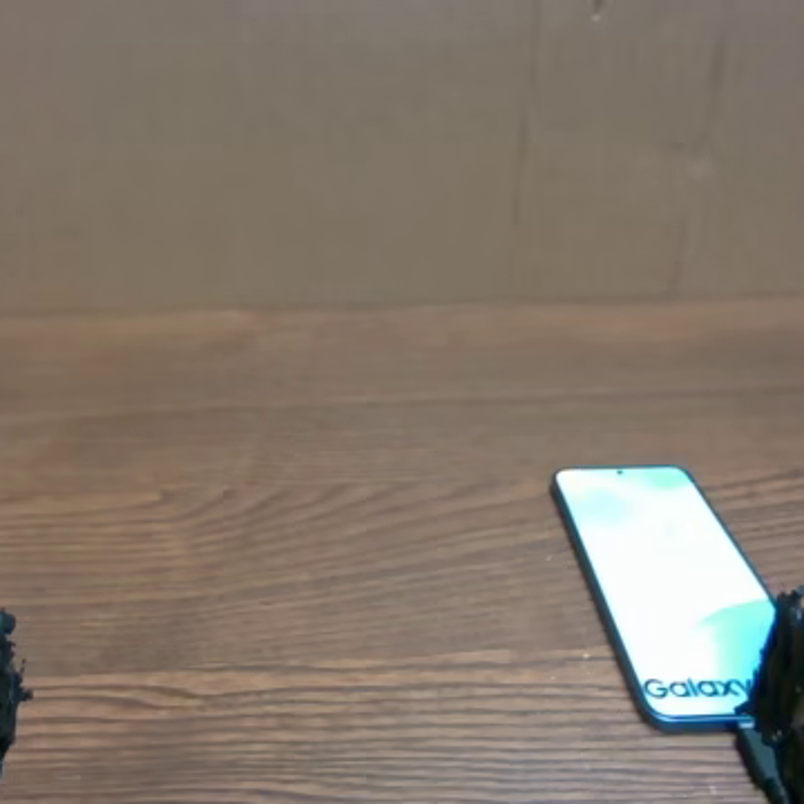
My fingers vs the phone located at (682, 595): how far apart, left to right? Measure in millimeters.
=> 139 mm to the right.
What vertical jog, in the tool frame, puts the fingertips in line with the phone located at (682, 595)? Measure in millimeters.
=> Go 145 mm down.
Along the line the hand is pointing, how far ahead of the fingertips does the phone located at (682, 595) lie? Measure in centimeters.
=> That'd be 18.0 cm.
